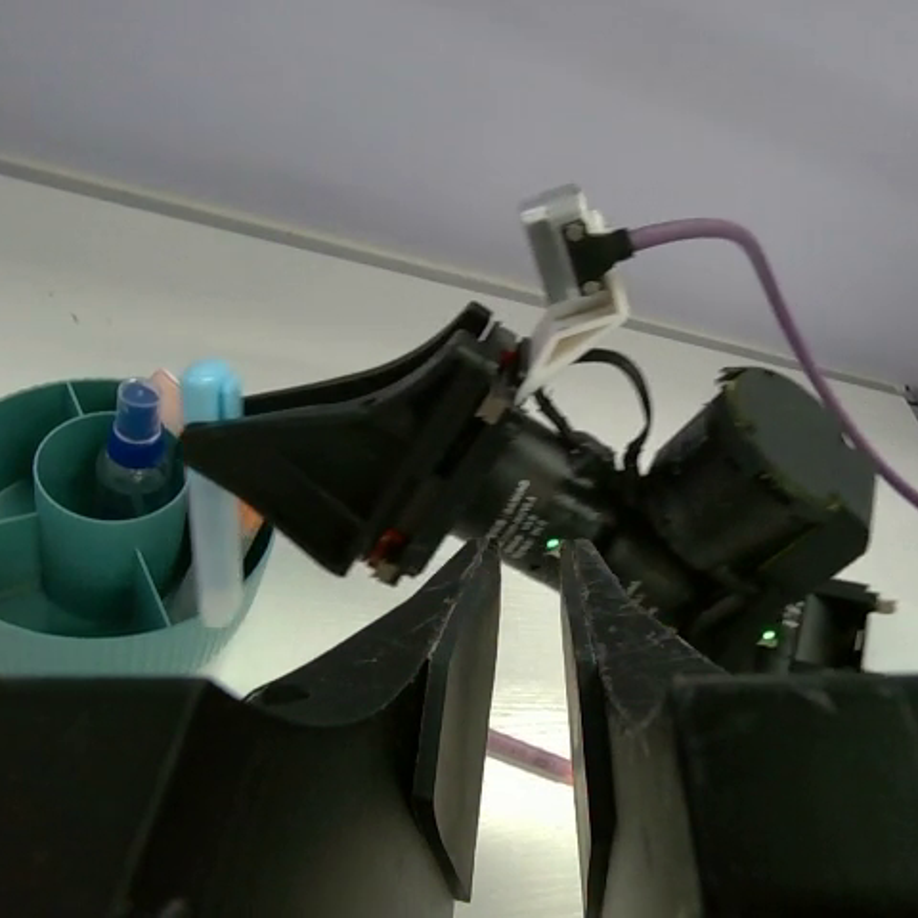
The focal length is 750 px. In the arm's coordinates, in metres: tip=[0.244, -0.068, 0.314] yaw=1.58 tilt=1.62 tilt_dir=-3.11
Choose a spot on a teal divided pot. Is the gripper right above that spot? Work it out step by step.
Teal divided pot: at (50, 591)
Spot straight below the gripper: (282, 893)
Offset right in the image ≈ -0.139 m
Offset up in the image ≈ 0.105 m
Image right, in the arm's axes = (cos(yaw), sin(yaw)) = (cos(1.58), sin(1.58)) = (-0.009, 1.000)
Image up, in the arm's axes = (-sin(yaw), cos(yaw)) = (-1.000, -0.009)
Move = offset right * image right + offset up * image up = -0.139 * (-0.009, 1.000) + 0.105 * (-1.000, -0.009) = (-0.104, -0.140) m
Goal = tip + move = (0.244, -0.068) + (-0.104, -0.140) = (0.140, -0.208) m
Length of the move = sqrt((-0.104)^2 + (-0.140)^2) = 0.174 m
Lined up (within 0.02 m)? 0.174 >= 0.02, so no
